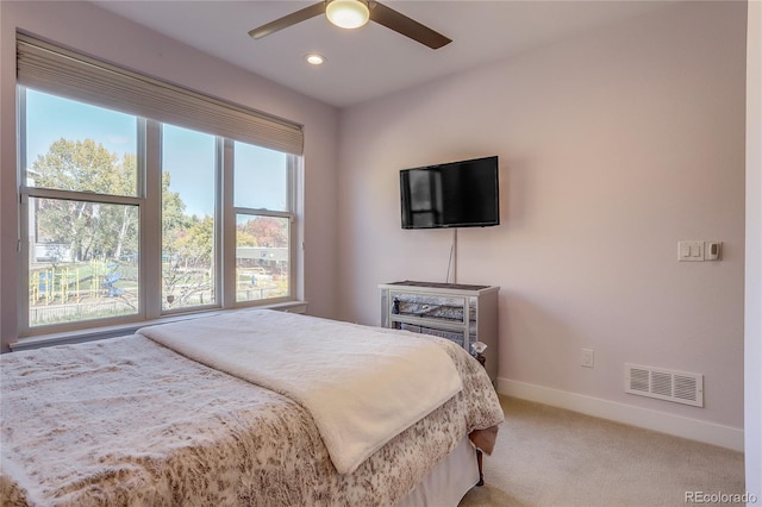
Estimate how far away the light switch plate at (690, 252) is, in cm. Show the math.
Endpoints: (677, 250), (704, 250)
Real size ≈ 16.3 cm
Size in pixels = 704 − 677 = 27 px
Focal length ≈ 380 px
Distance from the camera = focal length × real size / size in pixels = 380 × 16.3 / 27 = 229.4 cm
